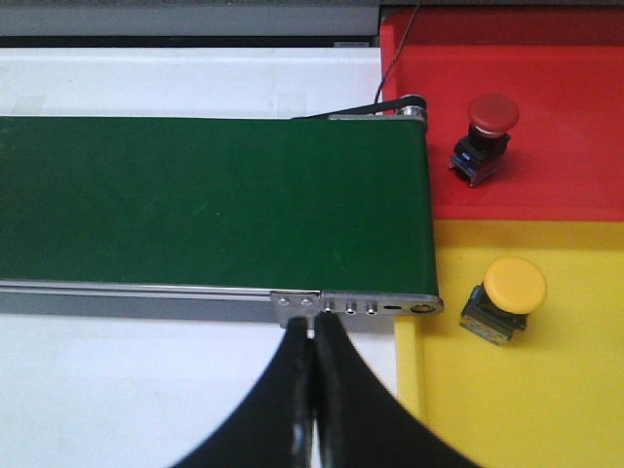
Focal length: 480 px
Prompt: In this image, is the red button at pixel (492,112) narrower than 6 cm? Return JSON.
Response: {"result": true}

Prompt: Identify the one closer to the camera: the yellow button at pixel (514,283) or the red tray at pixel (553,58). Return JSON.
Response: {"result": "yellow button"}

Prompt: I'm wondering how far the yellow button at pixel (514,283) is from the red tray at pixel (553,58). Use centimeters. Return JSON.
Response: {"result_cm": 31.6}

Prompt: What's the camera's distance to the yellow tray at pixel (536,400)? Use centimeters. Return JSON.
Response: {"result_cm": 33.8}

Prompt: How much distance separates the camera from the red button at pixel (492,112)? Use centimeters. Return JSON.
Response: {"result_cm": 37.1}

